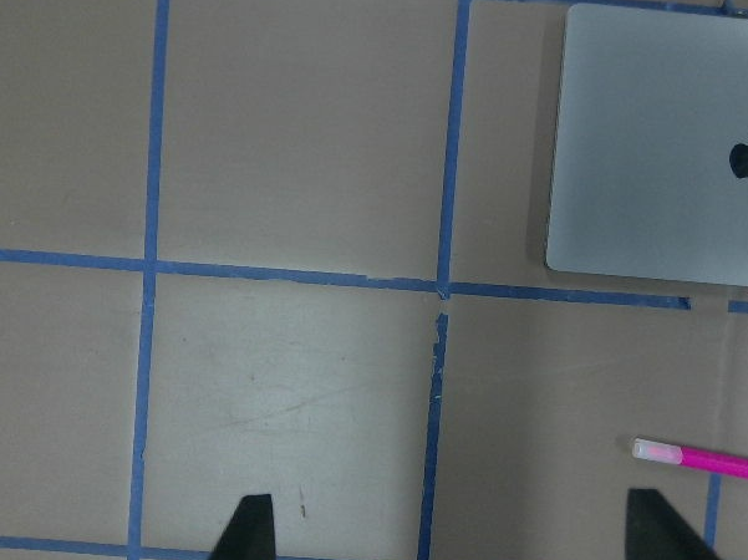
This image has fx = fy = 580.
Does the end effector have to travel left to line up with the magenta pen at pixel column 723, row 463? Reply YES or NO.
NO.
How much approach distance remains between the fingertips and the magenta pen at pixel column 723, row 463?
0.302 m more.
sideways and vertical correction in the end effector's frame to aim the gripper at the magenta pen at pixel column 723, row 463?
Shift 0.252 m right and 0.112 m down.
